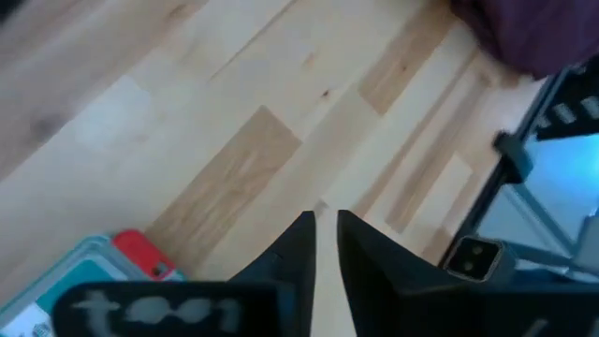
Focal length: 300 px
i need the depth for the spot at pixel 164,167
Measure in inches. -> 8.9 inches
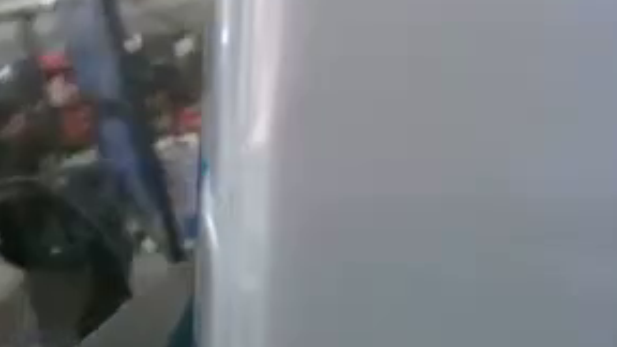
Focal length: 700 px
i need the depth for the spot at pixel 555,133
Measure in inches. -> 2.0 inches
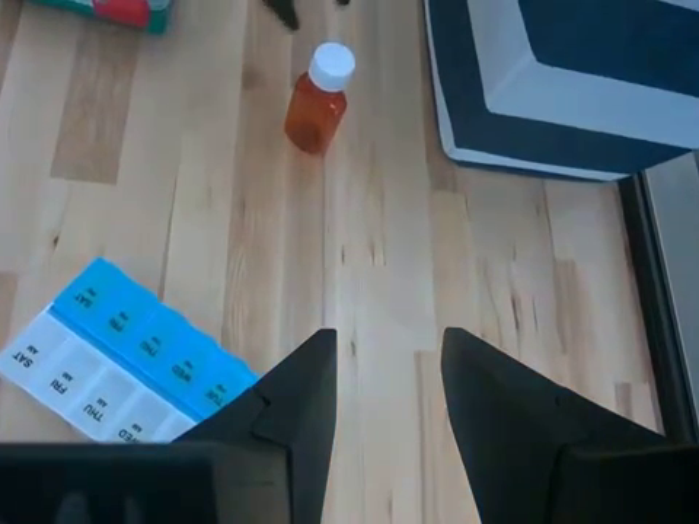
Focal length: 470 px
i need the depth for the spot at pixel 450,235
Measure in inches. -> 17.2 inches
